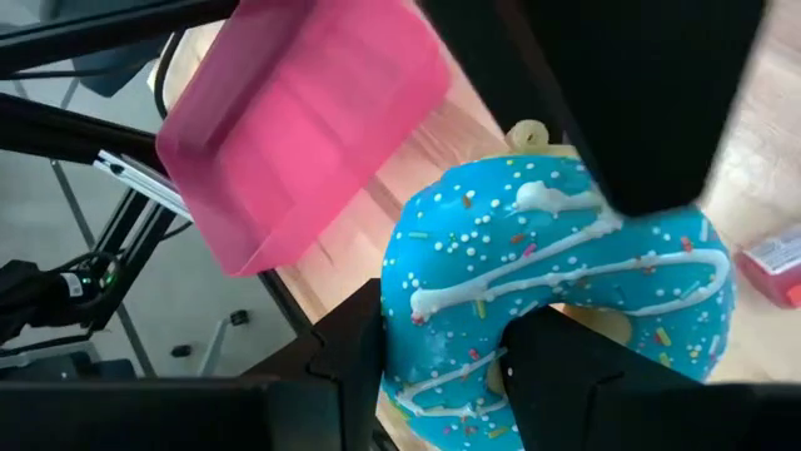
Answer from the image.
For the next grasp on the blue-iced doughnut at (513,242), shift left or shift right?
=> Right
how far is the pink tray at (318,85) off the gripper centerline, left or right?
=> Left: 9.1 cm
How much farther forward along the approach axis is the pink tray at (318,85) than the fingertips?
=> 31.9 cm
